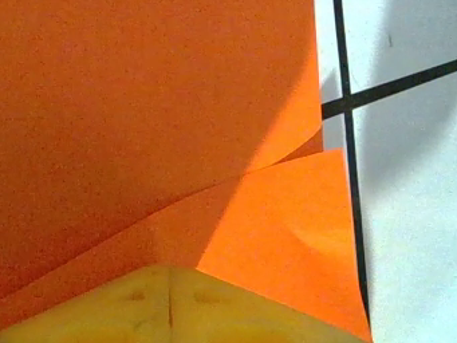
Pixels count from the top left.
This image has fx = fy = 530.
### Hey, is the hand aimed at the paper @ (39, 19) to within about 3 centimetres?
Nope

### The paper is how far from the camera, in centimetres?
7.9 centimetres

